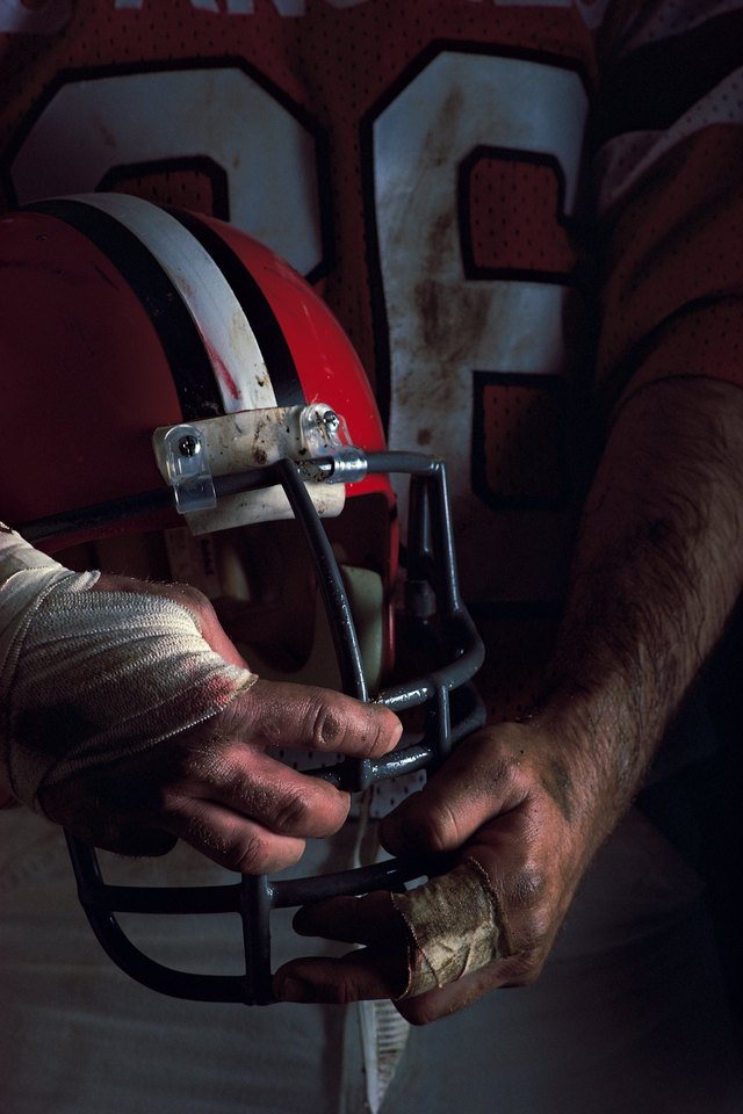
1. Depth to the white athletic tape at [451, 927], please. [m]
0.517 m
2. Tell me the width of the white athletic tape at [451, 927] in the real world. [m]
0.046 m
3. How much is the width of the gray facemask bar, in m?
0.198 m
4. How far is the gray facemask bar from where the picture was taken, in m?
0.513 m
